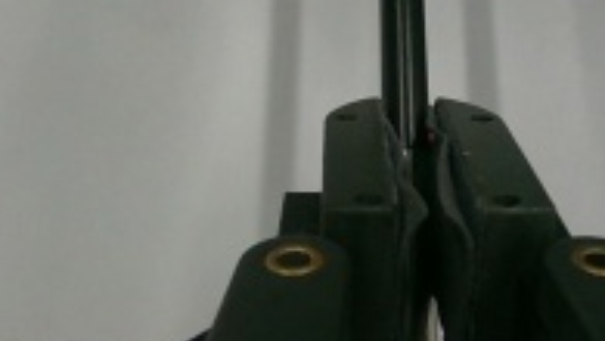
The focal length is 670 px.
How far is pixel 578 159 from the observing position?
167mm

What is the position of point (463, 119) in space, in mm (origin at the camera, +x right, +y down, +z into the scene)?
(25, -8, 103)

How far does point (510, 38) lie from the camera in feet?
0.594

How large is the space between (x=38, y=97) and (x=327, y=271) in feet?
0.406

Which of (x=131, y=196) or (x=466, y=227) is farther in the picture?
(x=131, y=196)

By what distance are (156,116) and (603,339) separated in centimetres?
13.2

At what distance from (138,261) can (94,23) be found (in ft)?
0.219

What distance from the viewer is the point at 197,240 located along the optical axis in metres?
0.160

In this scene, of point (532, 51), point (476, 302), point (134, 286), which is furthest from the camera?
point (532, 51)

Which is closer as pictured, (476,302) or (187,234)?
(476,302)

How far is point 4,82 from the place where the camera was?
17.6cm

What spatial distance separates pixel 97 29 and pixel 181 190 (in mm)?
51

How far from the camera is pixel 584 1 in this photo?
0.610 feet

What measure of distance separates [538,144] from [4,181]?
132 mm

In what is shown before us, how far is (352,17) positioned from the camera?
0.603 ft

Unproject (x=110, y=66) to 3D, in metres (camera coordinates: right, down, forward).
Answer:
(-0.049, -0.027, 0.177)

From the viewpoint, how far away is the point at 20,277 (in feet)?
0.514

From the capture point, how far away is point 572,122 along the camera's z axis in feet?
0.562

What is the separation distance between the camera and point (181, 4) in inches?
7.29

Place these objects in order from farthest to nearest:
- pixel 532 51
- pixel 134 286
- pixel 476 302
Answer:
pixel 532 51 > pixel 134 286 > pixel 476 302

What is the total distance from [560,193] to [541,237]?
0.303 ft

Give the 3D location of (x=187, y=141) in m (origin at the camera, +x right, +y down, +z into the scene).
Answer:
(-0.028, -0.007, 0.170)

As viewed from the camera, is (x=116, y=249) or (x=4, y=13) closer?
(x=116, y=249)
